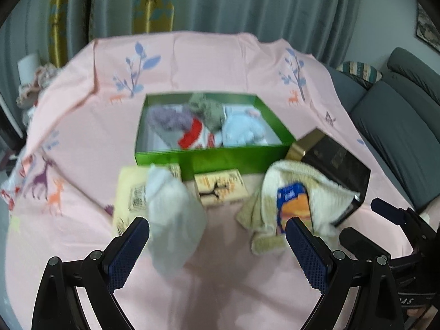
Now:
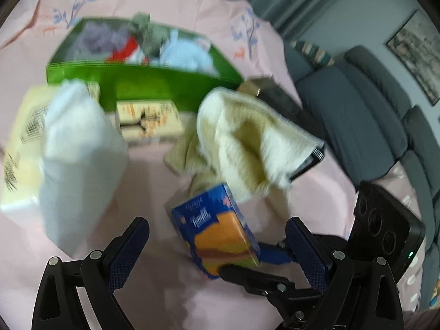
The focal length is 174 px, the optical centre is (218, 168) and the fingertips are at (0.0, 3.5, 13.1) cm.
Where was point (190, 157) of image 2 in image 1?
[255, 216]
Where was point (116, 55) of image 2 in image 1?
[186, 136]
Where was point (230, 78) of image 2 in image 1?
[283, 139]
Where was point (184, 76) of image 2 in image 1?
[245, 150]
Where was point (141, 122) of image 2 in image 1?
[215, 191]
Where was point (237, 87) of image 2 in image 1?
[288, 150]
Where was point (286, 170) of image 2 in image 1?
[328, 220]
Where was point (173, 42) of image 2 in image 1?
[229, 116]
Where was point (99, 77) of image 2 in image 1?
[178, 158]
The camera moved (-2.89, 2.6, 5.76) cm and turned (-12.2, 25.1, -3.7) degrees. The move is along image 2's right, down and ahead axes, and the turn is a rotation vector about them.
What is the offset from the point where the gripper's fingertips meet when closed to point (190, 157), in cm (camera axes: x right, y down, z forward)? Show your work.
Match in image 1: (255, 216)
Lens distortion: too large to triangulate
Estimated depth: about 18.0 cm
Right of the camera = (x - centre x) * depth / focal length = (190 - 218) * 18.0 / 174 = -2.9 cm
Down from the camera = (y - centre y) * depth / focal length = (157 - 168) * 18.0 / 174 = -1.1 cm
From the fingertips = (right, down, depth) - fingertips = (-2.9, -1.1, 18.0) - (0.0, 3.5, 13.1) = (-2.9, -4.6, 4.9) cm
Is that point where the fingertips would close? no
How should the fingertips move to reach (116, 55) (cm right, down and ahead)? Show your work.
Match in image 1: (186, 136)
Lens distortion: too large to triangulate
Estimated depth: about 14.4 cm
Right of the camera: about -11.9 cm
Down from the camera: about -13.2 cm
From the fingertips = (right, down, depth) - fingertips = (-11.9, -13.2, 14.4) - (0.0, 3.5, 13.1) = (-11.9, -16.7, 1.3) cm
Is that point where the fingertips would close? no
